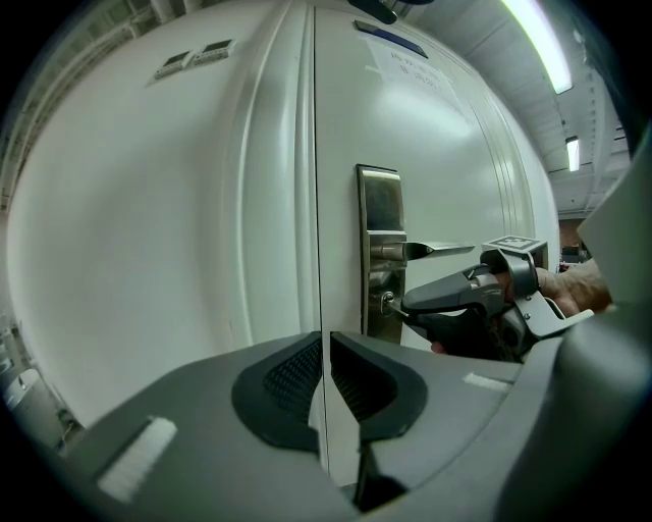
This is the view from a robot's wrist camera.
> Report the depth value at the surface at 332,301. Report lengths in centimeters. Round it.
around 20 centimetres
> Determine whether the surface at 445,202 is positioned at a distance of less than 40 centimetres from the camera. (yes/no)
yes
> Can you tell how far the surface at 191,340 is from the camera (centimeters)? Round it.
around 16 centimetres
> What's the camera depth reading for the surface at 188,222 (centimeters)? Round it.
around 15 centimetres
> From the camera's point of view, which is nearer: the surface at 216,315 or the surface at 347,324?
the surface at 216,315
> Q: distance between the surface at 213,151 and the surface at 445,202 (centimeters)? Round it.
around 39 centimetres
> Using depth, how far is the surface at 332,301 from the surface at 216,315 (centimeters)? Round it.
around 16 centimetres
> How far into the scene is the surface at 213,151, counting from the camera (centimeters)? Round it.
around 15 centimetres
